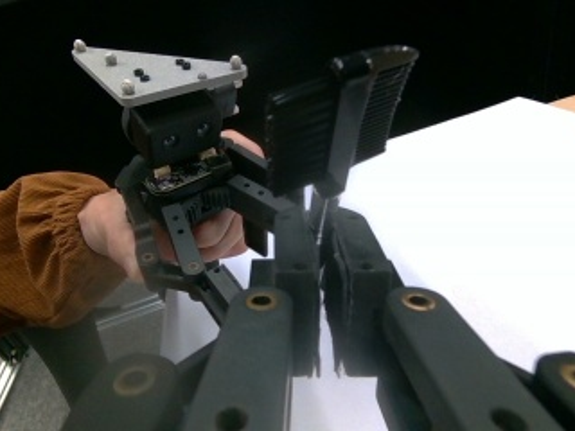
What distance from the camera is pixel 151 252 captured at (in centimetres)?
18.5

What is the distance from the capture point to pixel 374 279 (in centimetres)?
7.6

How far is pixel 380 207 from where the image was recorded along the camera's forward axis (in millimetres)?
408

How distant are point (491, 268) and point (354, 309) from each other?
10.59 inches

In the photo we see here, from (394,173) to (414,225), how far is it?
0.346 ft

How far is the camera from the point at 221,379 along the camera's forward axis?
53mm

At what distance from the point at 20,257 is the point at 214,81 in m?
0.199

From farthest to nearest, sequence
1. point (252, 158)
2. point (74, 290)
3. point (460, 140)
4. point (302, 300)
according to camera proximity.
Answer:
point (460, 140)
point (74, 290)
point (252, 158)
point (302, 300)

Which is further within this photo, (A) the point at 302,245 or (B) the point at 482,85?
(B) the point at 482,85

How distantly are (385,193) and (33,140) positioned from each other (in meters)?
0.970

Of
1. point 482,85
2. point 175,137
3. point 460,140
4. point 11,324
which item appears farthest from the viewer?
point 482,85

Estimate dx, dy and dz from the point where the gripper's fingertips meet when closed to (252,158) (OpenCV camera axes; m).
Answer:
(-0.028, -0.040, 0.119)

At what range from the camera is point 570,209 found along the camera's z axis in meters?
0.334

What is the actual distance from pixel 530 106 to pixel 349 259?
54.7 centimetres

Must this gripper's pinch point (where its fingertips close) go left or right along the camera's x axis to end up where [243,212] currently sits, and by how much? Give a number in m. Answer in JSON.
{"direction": "left", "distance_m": 0.032}

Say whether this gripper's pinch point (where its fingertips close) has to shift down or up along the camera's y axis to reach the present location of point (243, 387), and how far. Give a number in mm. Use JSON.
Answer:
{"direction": "down", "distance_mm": 16}

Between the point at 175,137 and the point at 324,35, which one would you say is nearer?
the point at 175,137

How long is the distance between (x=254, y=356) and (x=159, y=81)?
0.173 metres

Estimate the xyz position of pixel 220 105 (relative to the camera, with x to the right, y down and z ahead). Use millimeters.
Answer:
(-38, -63, 222)

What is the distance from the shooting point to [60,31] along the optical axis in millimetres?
864

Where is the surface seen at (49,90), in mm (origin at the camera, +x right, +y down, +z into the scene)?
(-580, -305, 936)

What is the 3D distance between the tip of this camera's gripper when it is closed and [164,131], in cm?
12.6

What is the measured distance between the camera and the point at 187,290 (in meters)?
0.180

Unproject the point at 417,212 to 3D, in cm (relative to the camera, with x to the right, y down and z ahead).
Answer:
(12.8, -0.3, 38.5)

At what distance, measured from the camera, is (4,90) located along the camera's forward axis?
93.4 cm

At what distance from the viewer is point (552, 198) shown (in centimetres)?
35.2

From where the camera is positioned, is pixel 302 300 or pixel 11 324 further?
pixel 11 324
